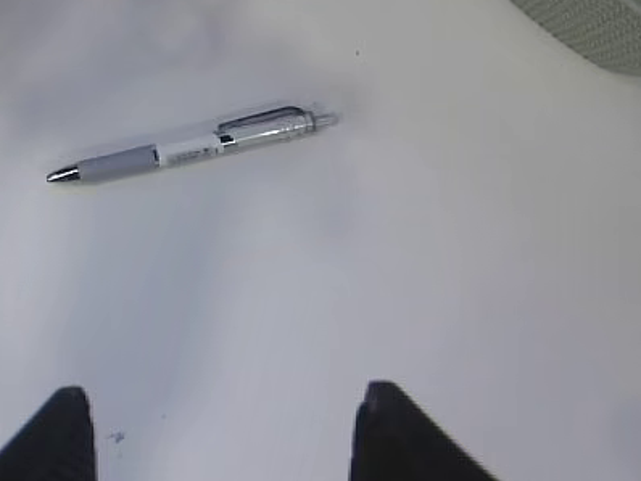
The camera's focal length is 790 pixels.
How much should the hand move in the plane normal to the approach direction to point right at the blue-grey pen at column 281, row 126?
3.6 centimetres right, 3.9 centimetres down.
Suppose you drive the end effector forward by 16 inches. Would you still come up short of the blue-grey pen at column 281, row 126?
No.
